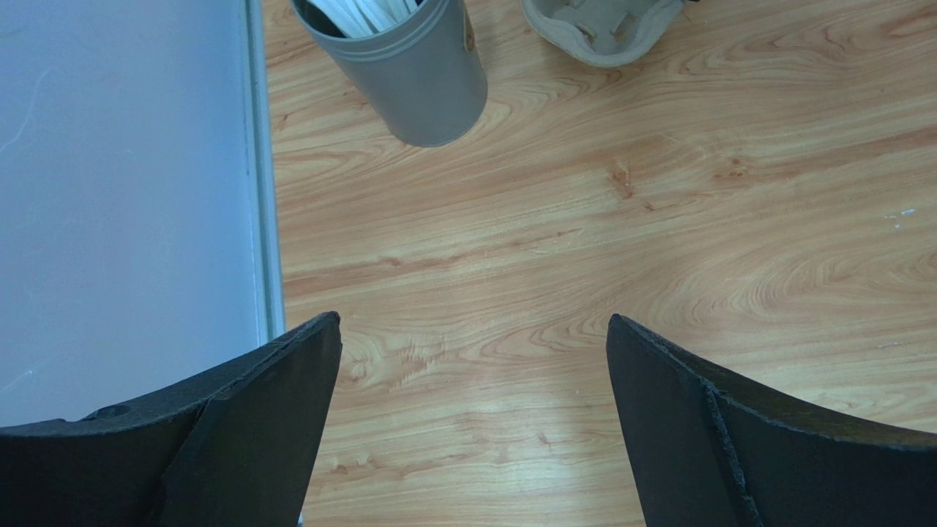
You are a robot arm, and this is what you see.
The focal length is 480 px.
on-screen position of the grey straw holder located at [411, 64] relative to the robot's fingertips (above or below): above
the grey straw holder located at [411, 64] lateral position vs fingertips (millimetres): 45 left
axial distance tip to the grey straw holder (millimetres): 234
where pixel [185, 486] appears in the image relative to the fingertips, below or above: below
